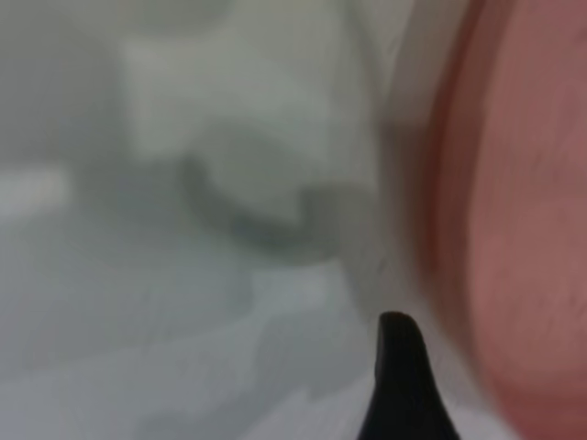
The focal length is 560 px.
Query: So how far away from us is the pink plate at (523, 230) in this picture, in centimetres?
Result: 16.7 cm
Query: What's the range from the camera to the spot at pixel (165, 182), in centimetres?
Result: 11.9 cm
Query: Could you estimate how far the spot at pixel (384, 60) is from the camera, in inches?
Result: 5.4 in
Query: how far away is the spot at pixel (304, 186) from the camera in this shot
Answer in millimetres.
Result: 136 mm
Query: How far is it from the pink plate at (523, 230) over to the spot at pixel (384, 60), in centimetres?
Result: 6.8 cm
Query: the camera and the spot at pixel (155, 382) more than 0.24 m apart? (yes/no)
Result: no
